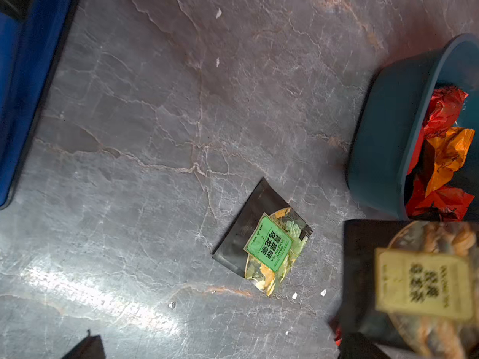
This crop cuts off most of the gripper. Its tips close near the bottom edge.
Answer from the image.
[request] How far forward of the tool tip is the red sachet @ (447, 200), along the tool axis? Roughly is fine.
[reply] Ignoring sideways offset, the red sachet @ (447, 200) is ahead of the fingertips along the gripper's pointing direction by 23 cm.
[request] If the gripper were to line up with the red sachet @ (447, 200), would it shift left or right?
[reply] The side of the gripper that the red sachet @ (447, 200) is on is the right.
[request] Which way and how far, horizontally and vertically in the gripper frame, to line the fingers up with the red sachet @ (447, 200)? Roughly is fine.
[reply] The in-plane displacement from the gripper axis to the red sachet @ (447, 200) amounts to 28 cm right and 6 cm down.
